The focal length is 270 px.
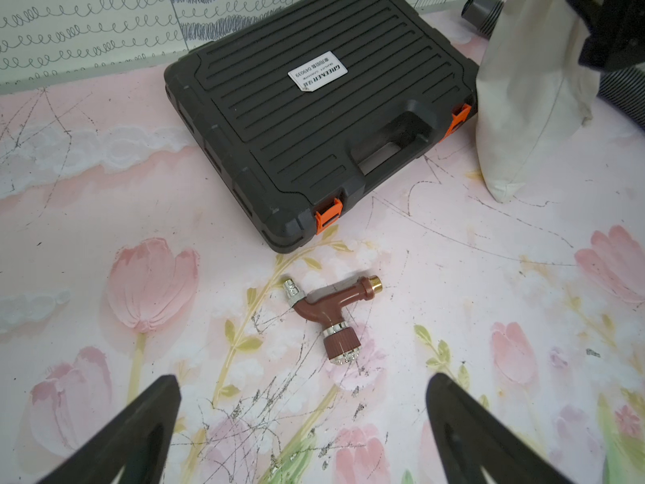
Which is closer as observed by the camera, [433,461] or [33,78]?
[433,461]

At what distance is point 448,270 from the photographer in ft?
1.230

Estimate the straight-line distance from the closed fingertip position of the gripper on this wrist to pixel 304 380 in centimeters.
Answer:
24.0

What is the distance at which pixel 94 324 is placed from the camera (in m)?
0.302

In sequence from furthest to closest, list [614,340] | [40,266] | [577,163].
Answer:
[577,163], [614,340], [40,266]

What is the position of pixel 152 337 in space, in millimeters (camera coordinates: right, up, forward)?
(-200, -105, 305)

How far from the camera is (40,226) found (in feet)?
1.064

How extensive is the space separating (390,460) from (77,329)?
1.239 ft

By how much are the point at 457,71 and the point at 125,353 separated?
530 millimetres

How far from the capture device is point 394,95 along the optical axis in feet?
1.152

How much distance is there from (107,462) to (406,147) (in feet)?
1.251

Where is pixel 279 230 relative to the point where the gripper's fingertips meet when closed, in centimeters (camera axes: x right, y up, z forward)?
(-4.0, 6.0, 18.9)

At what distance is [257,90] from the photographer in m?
0.328

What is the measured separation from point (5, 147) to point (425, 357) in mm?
626

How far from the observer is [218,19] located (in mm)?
427

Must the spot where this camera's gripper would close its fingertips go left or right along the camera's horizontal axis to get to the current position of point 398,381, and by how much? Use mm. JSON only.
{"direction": "right", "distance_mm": 94}

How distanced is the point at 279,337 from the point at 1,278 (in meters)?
0.347

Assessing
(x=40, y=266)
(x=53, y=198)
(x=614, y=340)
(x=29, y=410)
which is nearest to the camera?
(x=29, y=410)

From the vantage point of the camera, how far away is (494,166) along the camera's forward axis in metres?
0.393

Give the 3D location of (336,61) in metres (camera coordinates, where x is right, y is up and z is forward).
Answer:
(0.017, 0.223, 0.357)

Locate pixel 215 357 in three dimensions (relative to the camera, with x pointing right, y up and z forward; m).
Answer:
(-0.125, -0.124, 0.308)

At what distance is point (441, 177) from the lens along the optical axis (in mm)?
416

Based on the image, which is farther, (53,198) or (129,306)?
(53,198)

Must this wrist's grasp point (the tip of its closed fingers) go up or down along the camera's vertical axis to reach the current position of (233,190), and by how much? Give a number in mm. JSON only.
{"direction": "up", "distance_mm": 105}

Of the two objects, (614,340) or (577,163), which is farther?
(577,163)

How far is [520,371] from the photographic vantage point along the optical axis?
34.8 centimetres

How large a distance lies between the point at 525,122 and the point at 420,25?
0.643ft
